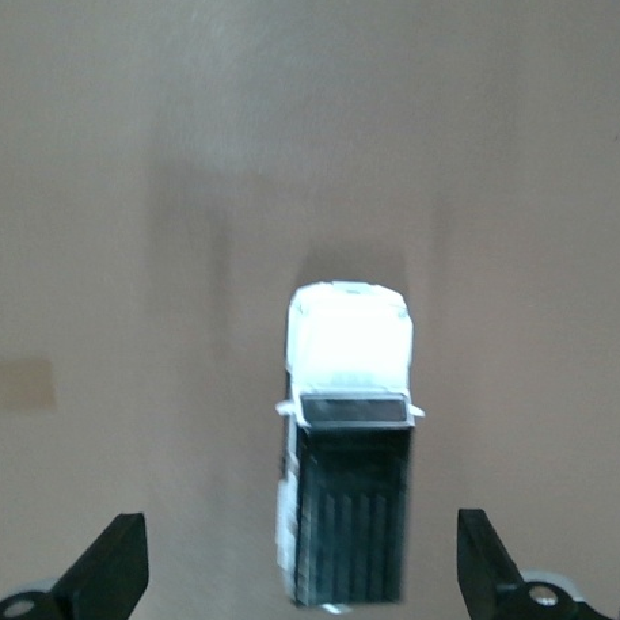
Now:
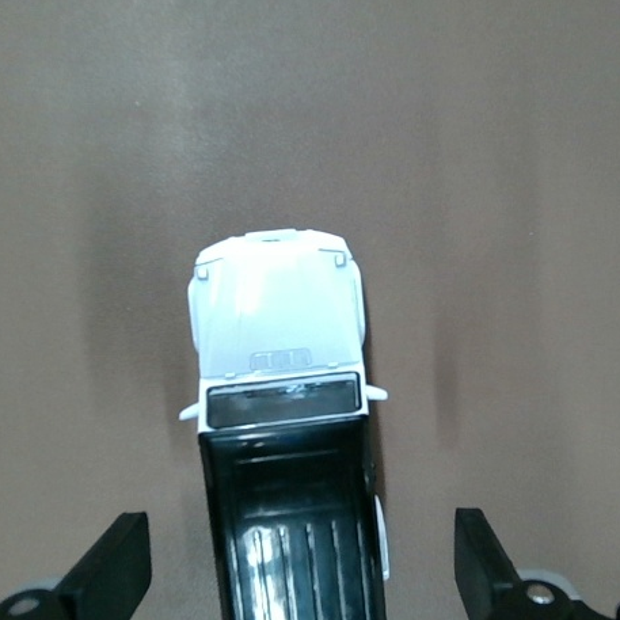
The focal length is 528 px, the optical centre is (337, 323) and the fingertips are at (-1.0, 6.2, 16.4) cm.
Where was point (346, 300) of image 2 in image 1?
[401, 342]
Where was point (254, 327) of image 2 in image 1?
[336, 354]
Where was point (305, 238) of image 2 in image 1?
[376, 292]
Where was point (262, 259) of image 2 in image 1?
[347, 306]
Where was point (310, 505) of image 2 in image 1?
[368, 485]
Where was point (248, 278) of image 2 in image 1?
[336, 318]
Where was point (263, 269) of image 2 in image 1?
[347, 313]
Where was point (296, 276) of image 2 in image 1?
[369, 321]
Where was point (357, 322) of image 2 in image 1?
[407, 358]
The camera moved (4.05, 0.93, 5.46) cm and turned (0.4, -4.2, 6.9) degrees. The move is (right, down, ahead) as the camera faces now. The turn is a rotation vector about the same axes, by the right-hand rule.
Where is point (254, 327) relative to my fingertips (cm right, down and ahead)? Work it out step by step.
In image 1: (336, 354)
Lens distortion: small
Without the rotation = (336, 354) rotated by (-0.4, 4.2, -6.9) degrees = (379, 355)
Parallax in x = 379 − 254 = 125 px
Pixels from centre = 379 − 337 = 42 px
Depth = (focal length × move right − pixels from centre × move ahead) ÷ parallax = (528 × 4.05 − 42 × 5.46) ÷ 125 = (2138.4 − 229.32) ÷ 125 = 1909.08 ÷ 125 = 15.3 cm
Right of the camera = (x − centre x) × depth ÷ focal length = (254 − 337) × 15.3 ÷ 528 = -2.4 cm
Down from the camera = (y − centre y) × depth ÷ focal length = (327 − 323) × 15.3 ÷ 528 = 0.1 cm
From the fingertips = (right, down, depth) − fingertips = (-2.4, 0.1, 15.3) − (-1.0, 6.2, 16.4) = (-1.4, -6.1, -1.1) cm
Between the fingers? no
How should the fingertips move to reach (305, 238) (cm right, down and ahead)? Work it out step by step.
In image 1: (376, 292)
Lens distortion: small
Without the rotation = (376, 292) rotated by (-0.4, 4.2, -6.9) degrees = (411, 289)
Parallax in x = 411 − 305 = 106 px
Pixels from centre = 411 − 337 = 74 px
Depth = (focal length × move right − pixels from centre × move ahead) ÷ parallax = (528 × 4.05 − 74 × 5.46) ÷ 106 = (2138.4 − 404.04) ÷ 106 = 1734.36 ÷ 106 = 16.4 cm
Right of the camera = (x − centre x) × depth ÷ focal length = (305 − 337) × 16.4 ÷ 528 = -1.0 cm
Down from the camera = (y − centre y) × depth ÷ focal length = (238 − 323) × 16.4 ÷ 528 = -2.6 cm
From the fingertips = (right, down, depth) − fingertips = (-1.0, -2.6, 16.4) − (-1.0, 6.2, 16.4) = (0.0, -8.8, 0.0) cm
Between the fingers? no
